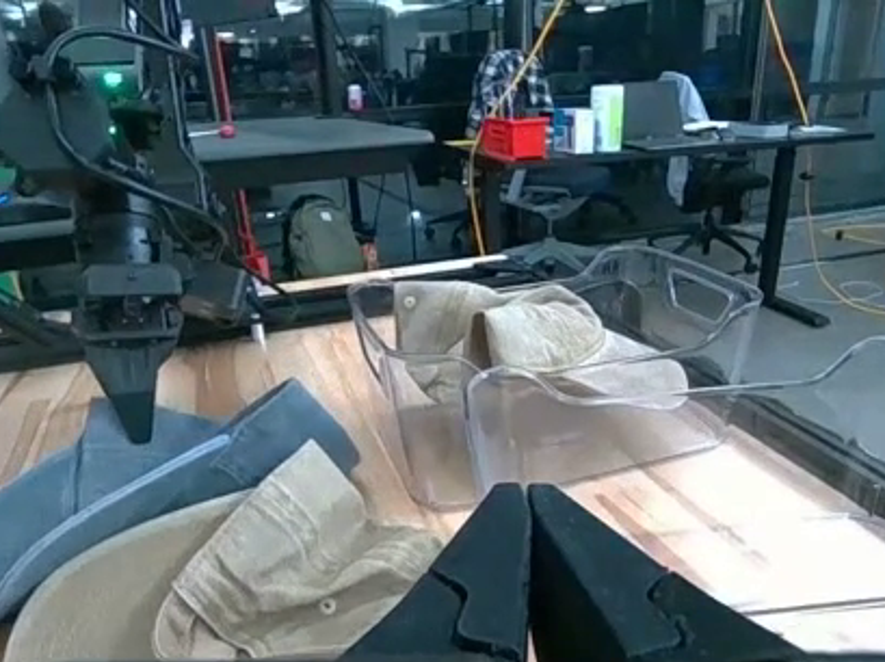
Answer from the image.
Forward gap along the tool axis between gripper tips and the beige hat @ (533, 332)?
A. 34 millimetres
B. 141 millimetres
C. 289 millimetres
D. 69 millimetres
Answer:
C.
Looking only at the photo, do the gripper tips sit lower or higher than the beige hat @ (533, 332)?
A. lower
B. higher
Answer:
A.
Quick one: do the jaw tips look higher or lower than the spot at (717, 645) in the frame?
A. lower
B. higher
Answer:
B.
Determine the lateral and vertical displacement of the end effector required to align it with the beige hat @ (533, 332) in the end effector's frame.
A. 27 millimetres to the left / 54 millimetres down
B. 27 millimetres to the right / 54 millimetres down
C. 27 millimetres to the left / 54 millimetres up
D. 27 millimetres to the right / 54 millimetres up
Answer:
B.
